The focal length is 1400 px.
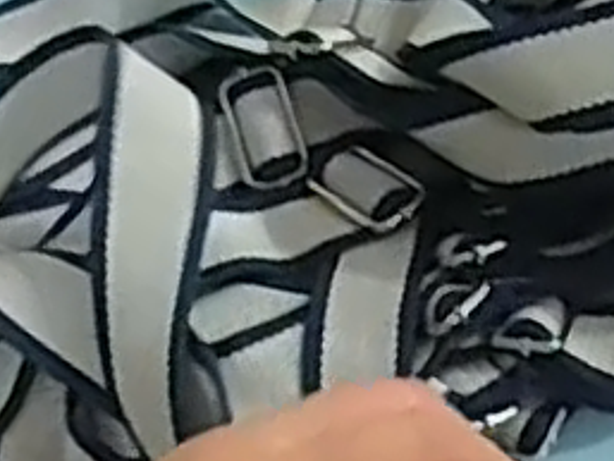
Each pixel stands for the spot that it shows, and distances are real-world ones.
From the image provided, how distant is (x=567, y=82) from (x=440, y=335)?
3.61 inches

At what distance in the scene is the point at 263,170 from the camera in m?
0.522

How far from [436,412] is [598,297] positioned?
18.2 cm

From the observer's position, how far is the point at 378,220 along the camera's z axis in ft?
1.622

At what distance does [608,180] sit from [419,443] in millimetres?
210

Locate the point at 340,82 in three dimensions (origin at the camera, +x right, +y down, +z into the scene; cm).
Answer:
(1.2, -5.4, 51.3)

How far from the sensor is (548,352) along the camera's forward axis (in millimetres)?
452

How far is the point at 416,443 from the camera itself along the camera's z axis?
302mm

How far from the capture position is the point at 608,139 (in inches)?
17.39

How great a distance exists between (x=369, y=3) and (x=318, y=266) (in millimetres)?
124

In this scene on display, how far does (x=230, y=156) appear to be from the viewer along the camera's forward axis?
52.7 centimetres

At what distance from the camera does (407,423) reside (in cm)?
30.5

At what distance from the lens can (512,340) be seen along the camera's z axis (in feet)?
1.489

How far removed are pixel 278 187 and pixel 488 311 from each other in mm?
104

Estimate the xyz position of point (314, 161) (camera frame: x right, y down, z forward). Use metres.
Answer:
(0.003, -0.026, 0.519)

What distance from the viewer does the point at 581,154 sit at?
0.449m

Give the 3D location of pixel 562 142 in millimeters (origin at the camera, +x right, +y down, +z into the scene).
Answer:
(83, -28, 448)
